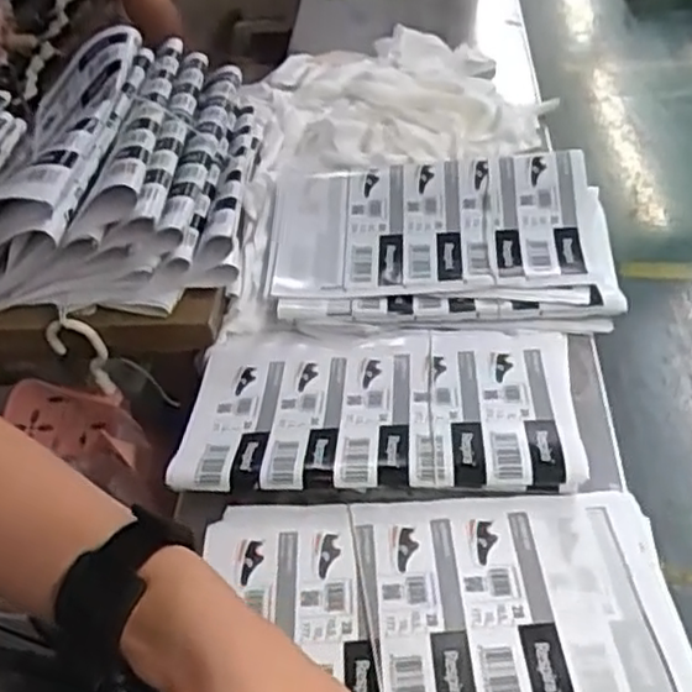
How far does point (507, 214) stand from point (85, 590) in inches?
16.99

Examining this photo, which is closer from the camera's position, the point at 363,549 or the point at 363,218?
the point at 363,549

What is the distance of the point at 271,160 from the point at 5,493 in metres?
0.437

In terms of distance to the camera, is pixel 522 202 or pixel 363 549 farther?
pixel 522 202

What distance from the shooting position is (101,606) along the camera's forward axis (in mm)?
340

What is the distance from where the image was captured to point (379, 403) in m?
0.528

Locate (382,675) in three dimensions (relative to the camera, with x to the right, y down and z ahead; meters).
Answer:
(0.018, 0.158, 0.396)

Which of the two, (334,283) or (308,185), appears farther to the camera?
(308,185)

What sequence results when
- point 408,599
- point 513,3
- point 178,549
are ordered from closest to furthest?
point 178,549, point 408,599, point 513,3

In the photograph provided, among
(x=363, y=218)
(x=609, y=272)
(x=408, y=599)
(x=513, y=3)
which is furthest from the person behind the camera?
(x=513, y=3)

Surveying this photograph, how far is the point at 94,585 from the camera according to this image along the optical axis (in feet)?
1.123

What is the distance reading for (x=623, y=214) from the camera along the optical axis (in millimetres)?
718

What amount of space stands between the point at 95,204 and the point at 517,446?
31.9 centimetres

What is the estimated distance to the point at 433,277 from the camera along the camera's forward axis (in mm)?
612

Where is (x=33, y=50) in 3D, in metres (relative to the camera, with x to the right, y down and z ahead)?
(-0.734, -0.696, 1.950)

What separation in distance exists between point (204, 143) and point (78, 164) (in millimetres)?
102

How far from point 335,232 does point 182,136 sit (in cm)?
13.7

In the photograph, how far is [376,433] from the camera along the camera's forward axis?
0.505 metres

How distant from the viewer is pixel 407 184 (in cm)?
66.6

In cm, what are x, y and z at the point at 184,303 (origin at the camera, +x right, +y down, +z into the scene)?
(-11.6, -3.1, 59.5)

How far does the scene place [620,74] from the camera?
3.034 ft

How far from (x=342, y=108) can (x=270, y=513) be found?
0.417 metres

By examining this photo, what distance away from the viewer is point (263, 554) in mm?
462
